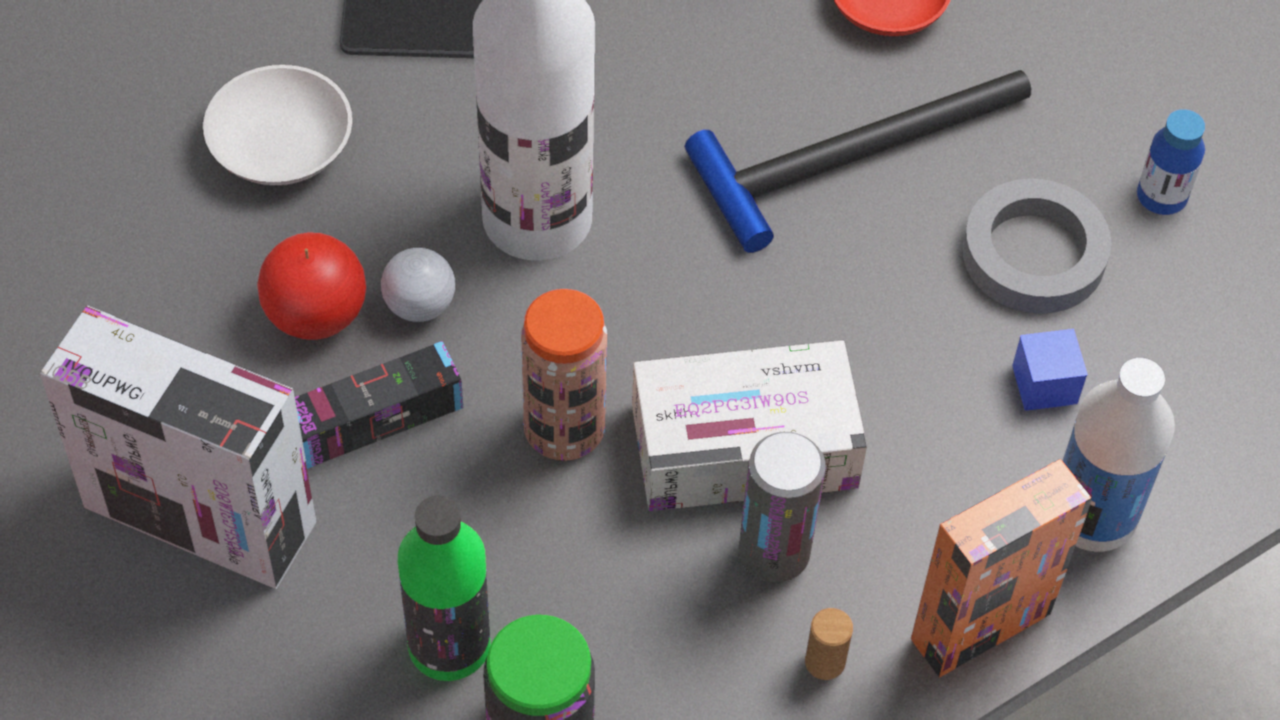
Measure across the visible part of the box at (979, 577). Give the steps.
True span ≈ 14.0 cm
Opposite edges: (917, 613), (1084, 519)
Span in the image = √((1084 - 917)² + (613 - 519)²) = 192 px
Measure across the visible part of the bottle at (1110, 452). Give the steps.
True span ≈ 6.5 cm
Opposite edges: (1070, 437), (1158, 470)
Span in the image = √((1158 - 1070)² + (470 - 437)²) = 94 px
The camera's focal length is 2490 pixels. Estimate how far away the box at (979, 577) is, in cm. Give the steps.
Distance = focal length · true span / span in the image = 2490 · 14.0 / 192 = 181.6 cm
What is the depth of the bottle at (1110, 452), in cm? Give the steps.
Distance = focal length · true span / span in the image = 2490 · 6.5 / 94 = 172.2 cm
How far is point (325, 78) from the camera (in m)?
2.027
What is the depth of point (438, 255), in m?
1.916
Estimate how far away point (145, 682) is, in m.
1.766
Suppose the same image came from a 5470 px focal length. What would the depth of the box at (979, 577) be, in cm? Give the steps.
Distance = focal length · true span / span in the image = 5470 · 14.0 / 192 = 398.9 cm
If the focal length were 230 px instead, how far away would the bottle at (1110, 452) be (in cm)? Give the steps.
Distance = focal length · true span / span in the image = 230 · 6.5 / 94 = 15.9 cm
